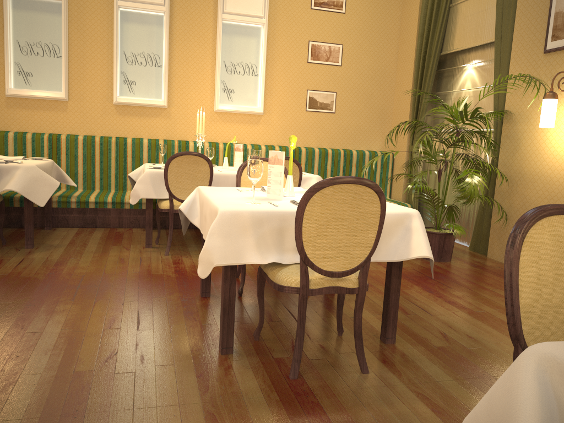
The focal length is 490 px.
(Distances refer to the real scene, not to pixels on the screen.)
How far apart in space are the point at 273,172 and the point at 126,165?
3.84 metres

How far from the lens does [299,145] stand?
6.86 m

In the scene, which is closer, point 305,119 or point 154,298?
point 154,298

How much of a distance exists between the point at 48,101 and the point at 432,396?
5.57 m

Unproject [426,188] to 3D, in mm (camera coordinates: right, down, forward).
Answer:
(1345, -219, 4563)

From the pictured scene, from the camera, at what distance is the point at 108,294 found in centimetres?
329

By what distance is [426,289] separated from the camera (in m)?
3.82

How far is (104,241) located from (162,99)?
88.3 inches

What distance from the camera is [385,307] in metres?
2.73

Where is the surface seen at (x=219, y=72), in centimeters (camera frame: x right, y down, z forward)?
(-81, -181, 635)

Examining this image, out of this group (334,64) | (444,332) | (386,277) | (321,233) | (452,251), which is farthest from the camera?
(334,64)

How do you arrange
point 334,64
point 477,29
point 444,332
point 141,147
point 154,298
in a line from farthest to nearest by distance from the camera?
point 334,64 > point 141,147 > point 477,29 > point 154,298 > point 444,332

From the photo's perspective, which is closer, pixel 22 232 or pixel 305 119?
pixel 22 232

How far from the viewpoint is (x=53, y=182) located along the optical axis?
4.45m

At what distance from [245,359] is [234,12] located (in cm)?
509

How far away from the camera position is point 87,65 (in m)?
5.98

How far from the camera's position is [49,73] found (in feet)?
19.5

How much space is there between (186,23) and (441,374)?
211 inches

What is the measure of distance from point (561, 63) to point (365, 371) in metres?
3.48

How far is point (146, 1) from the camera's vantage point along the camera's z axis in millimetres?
5987

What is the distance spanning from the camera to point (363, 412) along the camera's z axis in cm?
201

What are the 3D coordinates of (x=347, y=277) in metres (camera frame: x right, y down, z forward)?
(0.31, 0.31, 2.31)
